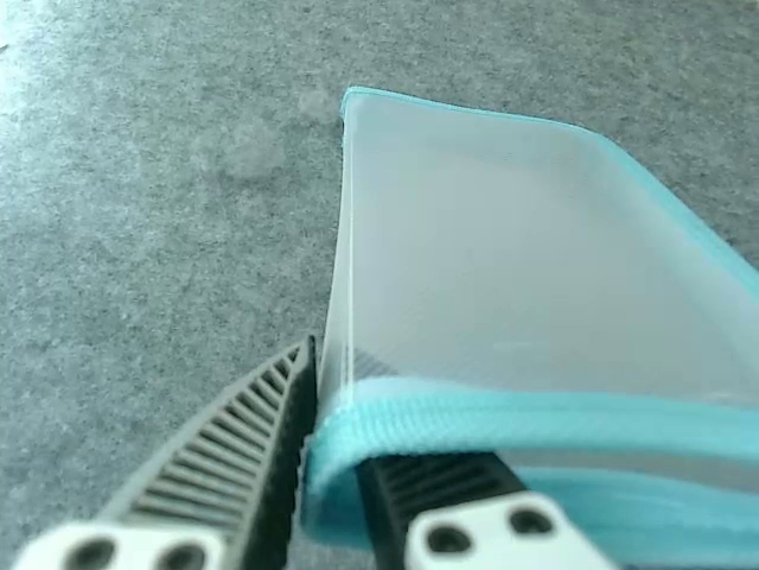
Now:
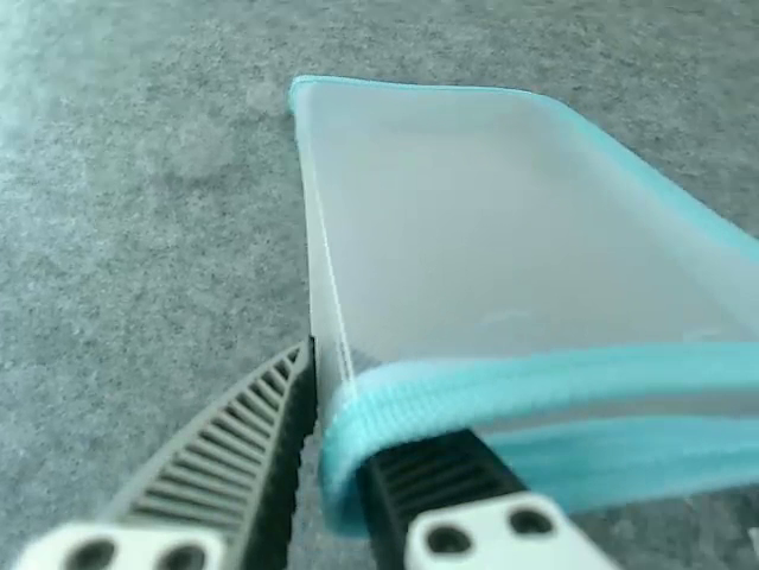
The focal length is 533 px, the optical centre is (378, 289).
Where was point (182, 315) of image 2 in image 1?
[226, 309]
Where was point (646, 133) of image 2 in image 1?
[692, 168]
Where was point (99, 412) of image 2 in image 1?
[141, 396]
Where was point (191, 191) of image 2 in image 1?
[241, 190]
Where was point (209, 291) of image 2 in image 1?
[254, 288]
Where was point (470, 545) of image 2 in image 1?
on the gripper
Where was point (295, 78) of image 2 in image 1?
[348, 89]
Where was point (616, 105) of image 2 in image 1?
[662, 137]
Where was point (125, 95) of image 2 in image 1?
[180, 93]
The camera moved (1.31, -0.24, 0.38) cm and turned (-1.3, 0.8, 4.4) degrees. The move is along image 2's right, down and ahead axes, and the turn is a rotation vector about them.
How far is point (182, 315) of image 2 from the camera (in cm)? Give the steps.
Match in image 1: (226, 309)
Lens distortion: small
Corrected for the turn = (226, 309) rotated by (1.3, -0.8, -4.4) degrees = (220, 309)
Disparity in x = 220 - 182 = 38 px
Pixels from centre = 220 - 378 = -158 px
Depth = (focal length · move right - pixels from centre · move ahead) / disparity = (533 · 1.31 - (-158) · 0.38) / 38 = (698.23 - (-60.04)) / 38 = 758.27 / 38 = 20.0 cm
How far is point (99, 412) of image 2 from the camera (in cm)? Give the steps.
Match in image 1: (141, 396)
Lens distortion: small
Corrected for the turn = (141, 396) rotated by (1.3, -0.8, -4.4) degrees = (142, 402)
Disparity in x = 142 - 99 = 43 px
Pixels from centre = 142 - 378 = -236 px
Depth = (focal length · move right - pixels from centre · move ahead) / disparity = (533 · 1.31 - (-236) · 0.38) / 43 = (698.23 - (-89.68)) / 43 = 787.91 / 43 = 18.3 cm
